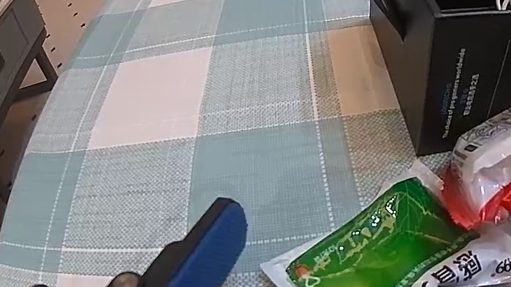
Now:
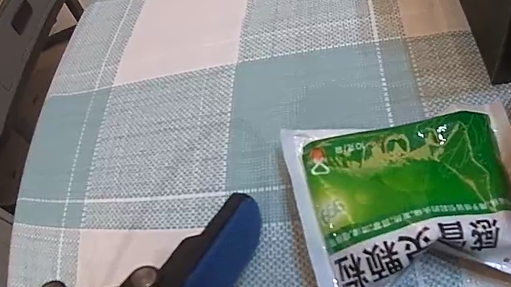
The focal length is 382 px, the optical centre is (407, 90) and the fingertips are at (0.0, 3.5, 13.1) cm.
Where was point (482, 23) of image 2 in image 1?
[406, 103]
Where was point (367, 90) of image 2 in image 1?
[307, 163]
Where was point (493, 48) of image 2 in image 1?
[415, 126]
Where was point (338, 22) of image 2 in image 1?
[284, 102]
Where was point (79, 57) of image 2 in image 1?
[56, 120]
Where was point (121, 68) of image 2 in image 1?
[94, 134]
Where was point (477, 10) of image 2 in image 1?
[403, 92]
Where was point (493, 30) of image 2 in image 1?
[414, 110]
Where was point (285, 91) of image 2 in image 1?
[237, 164]
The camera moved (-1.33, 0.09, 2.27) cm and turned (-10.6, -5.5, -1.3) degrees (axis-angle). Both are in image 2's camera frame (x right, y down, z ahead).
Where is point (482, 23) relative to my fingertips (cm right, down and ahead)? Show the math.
In image 1: (406, 103)
Lens distortion: small
Without the rotation = (406, 103) rotated by (10.6, 5.5, 1.3) degrees = (444, 32)
Parallax in x = 444 - 482 = -38 px
Pixels from centre = 444 - 407 = 37 px
Depth = (focal length * move right - pixels from centre * move ahead) / parallax = (382 * (-1.33) - 37 * 2.27) / (-38) = (-508.06 - 83.99) / (-38) = -592.05 / (-38) = 15.6 cm
Right of the camera = (x - centre x) * depth / focal length = (482 - 407) * 15.6 / 382 = 3.1 cm
Down from the camera = (y - centre y) * depth / focal length = (23 - 90) * 15.6 / 382 = -2.7 cm
Offset = (right, down, depth) - fingertips = (3.1, -2.7, 15.6) - (0.0, 3.5, 13.1) = (3.1, -6.2, 2.5) cm
Between the fingers? no
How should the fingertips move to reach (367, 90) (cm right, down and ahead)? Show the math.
In image 1: (307, 163)
Lens distortion: too large to triangulate
Depth: about 14.8 cm
Right of the camera = (x - centre x) * depth / focal length = (367 - 407) * 14.8 / 382 = -1.5 cm
Down from the camera = (y - centre y) * depth / focal length = (90 - 90) * 14.8 / 382 = 0.0 cm
Offset = (right, down, depth) - fingertips = (-1.5, 0.0, 14.8) - (0.0, 3.5, 13.1) = (-1.5, -3.5, 1.7) cm
Between the fingers? no
